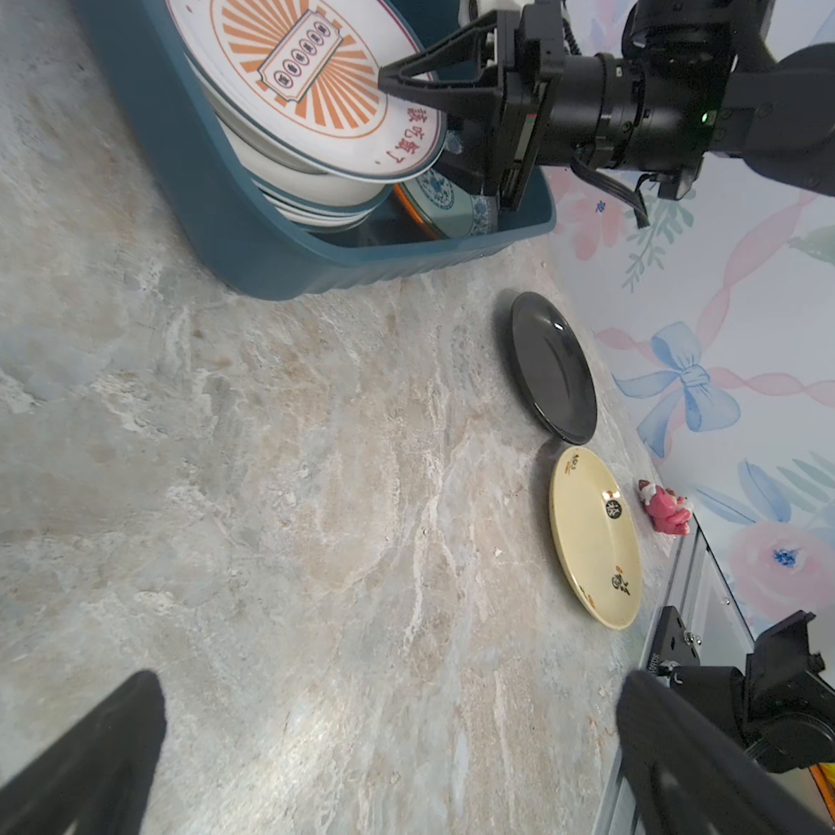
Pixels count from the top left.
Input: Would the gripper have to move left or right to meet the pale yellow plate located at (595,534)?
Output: right
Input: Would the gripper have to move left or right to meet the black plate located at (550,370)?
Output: right
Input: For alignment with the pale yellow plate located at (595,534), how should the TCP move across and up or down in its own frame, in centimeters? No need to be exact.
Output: 19 cm to the right, 21 cm down
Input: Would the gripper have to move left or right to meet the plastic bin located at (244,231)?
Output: left
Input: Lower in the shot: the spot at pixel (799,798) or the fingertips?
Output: the spot at pixel (799,798)
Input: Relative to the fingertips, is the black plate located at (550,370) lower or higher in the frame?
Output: higher
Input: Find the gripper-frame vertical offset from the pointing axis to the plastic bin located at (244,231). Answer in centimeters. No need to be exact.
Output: 6 cm up
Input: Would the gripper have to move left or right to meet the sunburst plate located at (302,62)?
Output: left
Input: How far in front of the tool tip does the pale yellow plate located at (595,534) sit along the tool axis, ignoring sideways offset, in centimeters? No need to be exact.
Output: 29 cm
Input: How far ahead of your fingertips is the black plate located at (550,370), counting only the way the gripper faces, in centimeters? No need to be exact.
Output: 38 cm
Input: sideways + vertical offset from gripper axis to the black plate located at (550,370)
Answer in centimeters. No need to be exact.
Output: 15 cm to the right, 8 cm down
